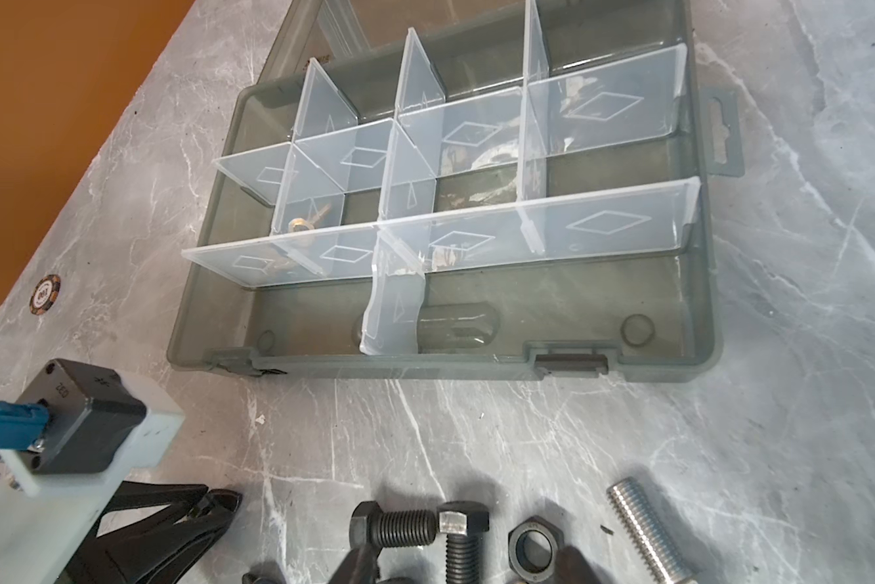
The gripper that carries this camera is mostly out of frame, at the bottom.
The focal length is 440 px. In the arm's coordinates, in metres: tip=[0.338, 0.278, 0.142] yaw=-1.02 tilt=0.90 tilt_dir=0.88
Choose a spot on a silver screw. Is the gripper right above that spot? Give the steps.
Silver screw: pixel (654, 550)
Spot straight below the gripper: (560, 531)
Error right in the picture ~ 0.040 m
Error up in the picture ~ -0.004 m
Picture right, in the arm's axes = (cos(yaw), sin(yaw)) = (cos(-1.02), sin(-1.02)) = (0.523, -0.852)
Picture up, in the arm's axes = (-sin(yaw), cos(yaw)) = (0.852, 0.523)
Move = error right * picture right + error up * picture up = 0.040 * (0.523, -0.852) + (-0.004) * (0.852, 0.523) = (0.018, -0.036) m
New position = tip + move = (0.338, 0.278) + (0.018, -0.036) = (0.356, 0.242) m
Length of the move = sqrt(0.018**2 + (-0.036)**2) = 0.040 m
Lined up (within 0.02 m)? 0.040 >= 0.02, so no
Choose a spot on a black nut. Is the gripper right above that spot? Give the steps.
Black nut: pixel (533, 546)
Spot straight below the gripper: (560, 531)
Error right in the picture ~ -0.013 m
Error up in the picture ~ -0.006 m
Picture right, in the arm's axes = (cos(yaw), sin(yaw)) = (cos(-1.02), sin(-1.02)) = (0.523, -0.852)
Picture up, in the arm's axes = (-sin(yaw), cos(yaw)) = (0.852, 0.523)
Move = error right * picture right + error up * picture up = -0.013 * (0.523, -0.852) + (-0.006) * (0.852, 0.523) = (-0.012, 0.008) m
New position = tip + move = (0.338, 0.278) + (-0.012, 0.008) = (0.326, 0.286) m
Length of the move = sqrt((-0.012)**2 + 0.008**2) = 0.014 m
Lined up (within 0.02 m)? 0.014 < 0.02, so yes
